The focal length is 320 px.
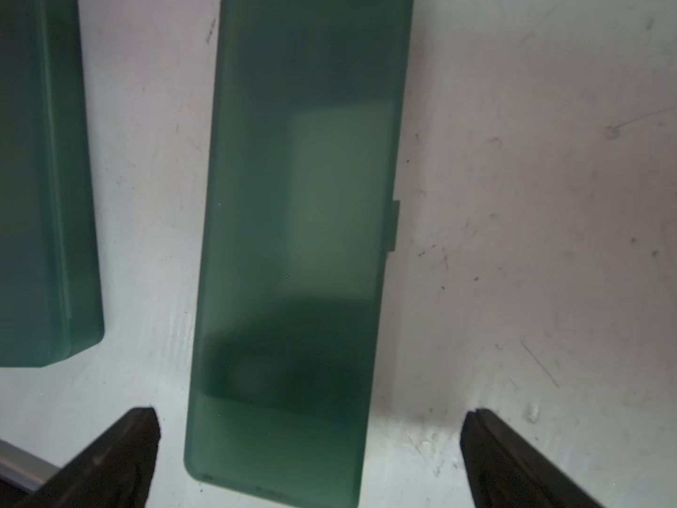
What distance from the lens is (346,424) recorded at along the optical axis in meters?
0.115

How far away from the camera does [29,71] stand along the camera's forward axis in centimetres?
12.9

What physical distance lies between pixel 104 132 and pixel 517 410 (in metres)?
0.215

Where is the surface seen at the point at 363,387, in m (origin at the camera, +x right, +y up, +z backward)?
(0.009, -0.045, -0.116)

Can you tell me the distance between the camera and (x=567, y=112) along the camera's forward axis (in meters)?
0.123

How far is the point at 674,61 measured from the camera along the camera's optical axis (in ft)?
0.392

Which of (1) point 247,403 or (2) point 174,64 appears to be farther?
(2) point 174,64

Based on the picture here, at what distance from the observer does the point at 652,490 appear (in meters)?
0.124

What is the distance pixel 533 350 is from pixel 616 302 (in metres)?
0.033

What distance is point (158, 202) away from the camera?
0.476 feet

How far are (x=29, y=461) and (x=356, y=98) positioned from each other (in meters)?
0.233

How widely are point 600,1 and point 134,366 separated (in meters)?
0.240

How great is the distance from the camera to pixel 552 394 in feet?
0.416

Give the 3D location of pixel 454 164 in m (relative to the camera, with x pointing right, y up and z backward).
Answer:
(0.045, 0.033, -0.128)

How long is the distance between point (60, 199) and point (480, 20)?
191 millimetres

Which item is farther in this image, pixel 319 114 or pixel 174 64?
pixel 174 64

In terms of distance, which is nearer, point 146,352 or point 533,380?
point 533,380

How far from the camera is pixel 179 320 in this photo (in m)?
0.146

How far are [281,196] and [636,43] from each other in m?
0.138

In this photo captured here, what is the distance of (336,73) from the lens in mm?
112

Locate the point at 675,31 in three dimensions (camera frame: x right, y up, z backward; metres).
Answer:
(0.119, 0.073, -0.119)
